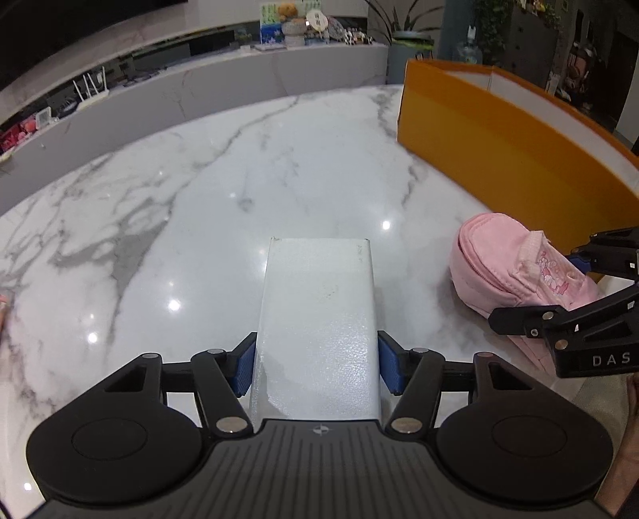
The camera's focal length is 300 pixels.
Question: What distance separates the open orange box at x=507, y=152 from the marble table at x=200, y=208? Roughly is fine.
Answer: Around 12 inches.

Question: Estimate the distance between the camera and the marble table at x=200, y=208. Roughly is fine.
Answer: Looks like 11 inches.

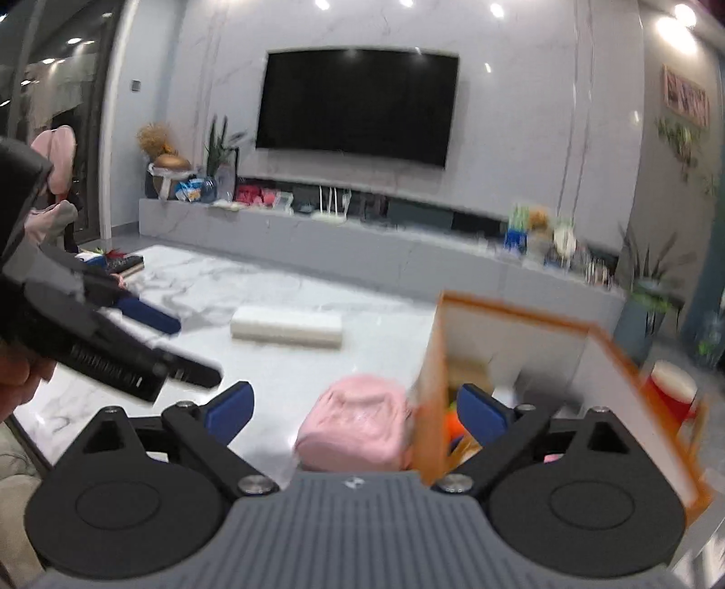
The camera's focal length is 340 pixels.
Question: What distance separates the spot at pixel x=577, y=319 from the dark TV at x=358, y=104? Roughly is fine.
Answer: Around 69 inches.

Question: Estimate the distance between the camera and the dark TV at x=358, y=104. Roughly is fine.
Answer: Looks like 68 inches.

